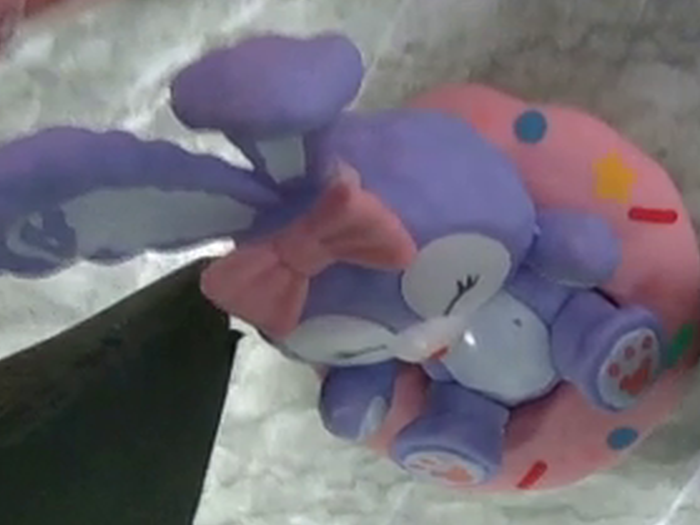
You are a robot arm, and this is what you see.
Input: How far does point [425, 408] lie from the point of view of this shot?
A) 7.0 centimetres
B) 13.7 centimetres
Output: B)
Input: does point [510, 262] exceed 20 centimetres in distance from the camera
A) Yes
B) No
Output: B)
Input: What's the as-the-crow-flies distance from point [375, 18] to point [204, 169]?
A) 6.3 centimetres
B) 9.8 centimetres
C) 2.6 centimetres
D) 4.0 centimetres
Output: A)
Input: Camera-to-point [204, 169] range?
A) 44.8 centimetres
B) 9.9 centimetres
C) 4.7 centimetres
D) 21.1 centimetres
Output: B)
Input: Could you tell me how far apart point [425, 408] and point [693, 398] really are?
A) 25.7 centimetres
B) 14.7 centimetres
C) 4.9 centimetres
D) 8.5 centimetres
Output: C)
